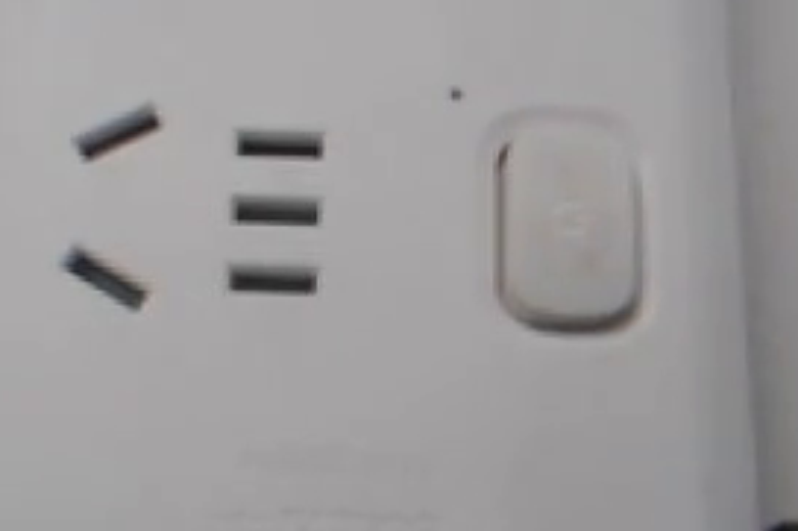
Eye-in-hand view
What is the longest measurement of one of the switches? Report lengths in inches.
0.7 inches
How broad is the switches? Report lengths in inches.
0.5 inches
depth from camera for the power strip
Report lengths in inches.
4.6 inches
